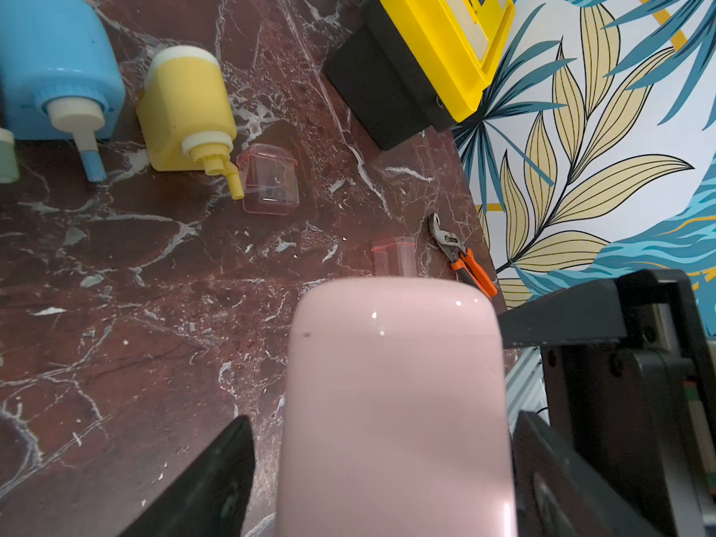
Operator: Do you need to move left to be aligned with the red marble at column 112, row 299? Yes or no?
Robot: yes
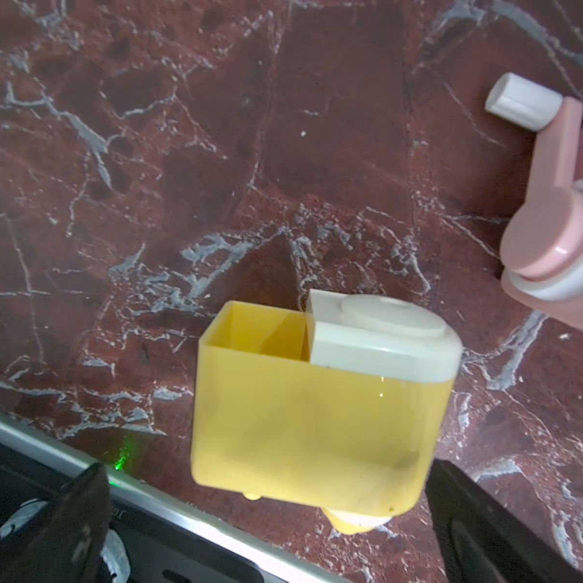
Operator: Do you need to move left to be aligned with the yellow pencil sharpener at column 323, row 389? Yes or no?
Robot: no
